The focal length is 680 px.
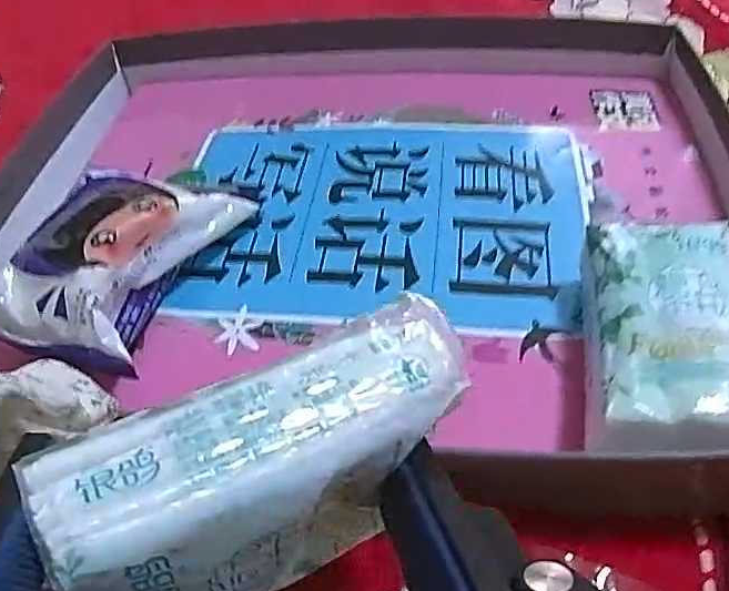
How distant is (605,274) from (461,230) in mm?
68

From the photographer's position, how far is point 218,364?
8.60 inches

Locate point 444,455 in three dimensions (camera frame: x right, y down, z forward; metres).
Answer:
(0.020, 0.038, 0.159)

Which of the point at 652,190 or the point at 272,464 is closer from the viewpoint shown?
the point at 272,464

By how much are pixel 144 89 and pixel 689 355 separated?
0.975ft

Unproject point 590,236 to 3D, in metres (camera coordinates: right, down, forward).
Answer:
(0.073, -0.018, 0.211)

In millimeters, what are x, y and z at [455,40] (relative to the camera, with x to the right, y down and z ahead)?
(48, -122, 314)

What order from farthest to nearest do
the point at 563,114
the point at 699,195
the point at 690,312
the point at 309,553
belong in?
1. the point at 563,114
2. the point at 699,195
3. the point at 690,312
4. the point at 309,553

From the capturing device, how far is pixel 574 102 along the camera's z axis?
300mm

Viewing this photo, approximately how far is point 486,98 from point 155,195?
0.164 metres

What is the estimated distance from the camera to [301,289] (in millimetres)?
238

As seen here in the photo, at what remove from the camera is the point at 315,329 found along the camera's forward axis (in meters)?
0.225

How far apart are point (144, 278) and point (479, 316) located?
0.113 metres

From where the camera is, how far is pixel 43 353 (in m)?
0.200

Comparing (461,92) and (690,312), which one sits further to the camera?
(461,92)

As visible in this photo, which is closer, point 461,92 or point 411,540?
point 411,540

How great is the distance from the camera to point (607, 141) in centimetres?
28.0

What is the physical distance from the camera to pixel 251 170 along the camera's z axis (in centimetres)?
28.7

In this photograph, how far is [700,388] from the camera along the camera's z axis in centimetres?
16.5

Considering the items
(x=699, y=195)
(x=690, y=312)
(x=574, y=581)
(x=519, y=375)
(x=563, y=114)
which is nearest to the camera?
(x=574, y=581)

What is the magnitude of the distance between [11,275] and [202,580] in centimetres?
14.3

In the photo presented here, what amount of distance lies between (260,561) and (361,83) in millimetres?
265

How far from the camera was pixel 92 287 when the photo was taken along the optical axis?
0.191 meters
